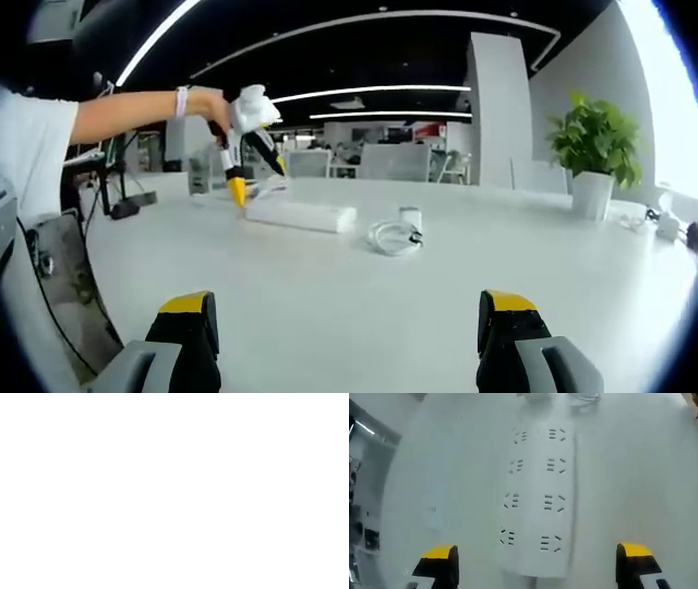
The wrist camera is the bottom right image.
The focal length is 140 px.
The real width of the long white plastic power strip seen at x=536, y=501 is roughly 8.9 centimetres.
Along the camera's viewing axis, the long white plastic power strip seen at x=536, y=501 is 16.0 centimetres out.
